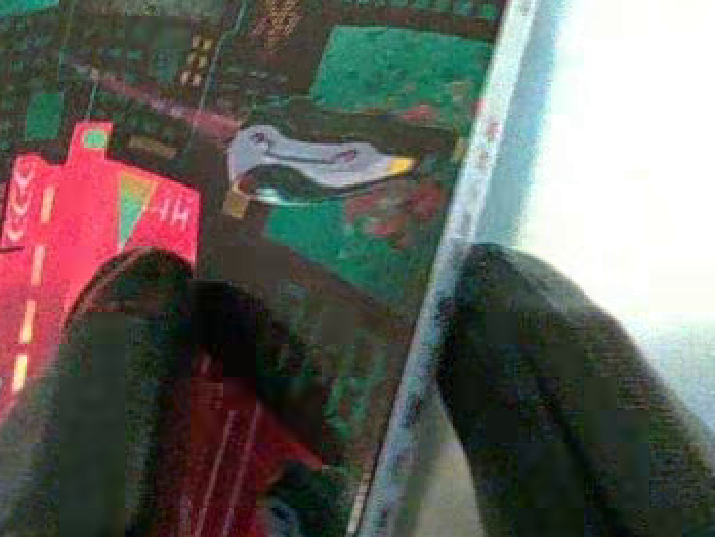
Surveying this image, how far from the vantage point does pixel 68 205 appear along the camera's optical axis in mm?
113

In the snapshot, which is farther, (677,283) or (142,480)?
(677,283)

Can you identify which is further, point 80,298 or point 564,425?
point 80,298

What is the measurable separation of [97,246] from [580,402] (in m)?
0.065

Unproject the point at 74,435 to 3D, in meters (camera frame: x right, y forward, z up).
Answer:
(-0.023, 0.066, -0.013)

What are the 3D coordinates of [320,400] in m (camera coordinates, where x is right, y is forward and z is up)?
(-0.005, 0.097, -0.015)

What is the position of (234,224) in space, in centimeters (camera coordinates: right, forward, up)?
(-1.6, 10.6, 0.6)

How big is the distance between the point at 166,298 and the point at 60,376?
0.020 meters

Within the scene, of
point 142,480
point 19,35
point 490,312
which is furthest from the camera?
point 19,35

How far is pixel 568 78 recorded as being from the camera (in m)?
0.107

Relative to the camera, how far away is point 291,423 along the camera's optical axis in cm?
9.8

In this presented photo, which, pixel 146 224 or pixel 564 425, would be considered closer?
pixel 564 425

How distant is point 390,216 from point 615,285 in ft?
0.088

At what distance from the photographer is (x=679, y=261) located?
3.98 inches

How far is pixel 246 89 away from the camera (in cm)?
10.7

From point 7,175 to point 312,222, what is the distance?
4.8 cm

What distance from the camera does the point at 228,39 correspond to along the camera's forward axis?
111mm

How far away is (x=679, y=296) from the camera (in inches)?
3.92

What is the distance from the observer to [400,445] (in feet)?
0.314

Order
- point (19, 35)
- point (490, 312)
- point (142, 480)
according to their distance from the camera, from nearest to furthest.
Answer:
point (142, 480) < point (490, 312) < point (19, 35)

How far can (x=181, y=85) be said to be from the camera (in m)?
0.111

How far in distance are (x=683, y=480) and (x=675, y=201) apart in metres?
0.045

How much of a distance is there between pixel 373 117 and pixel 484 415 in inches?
1.49
